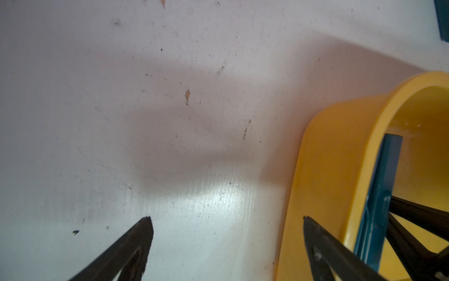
Teleop check: in the wrist view, should I jog up or down to line up with the shallow yellow storage box at x=343, y=135, and how far? Reply in plain English.

Just 0.046 meters up.

lateral delta fingertips to the shallow yellow storage box at x=343, y=135
Reply in plain English.

From here, 0.073 meters to the right.

What's the approach distance from the fingertips to the shallow yellow storage box at x=343, y=135? Reply in plain English.

I'd say 0.025 meters.

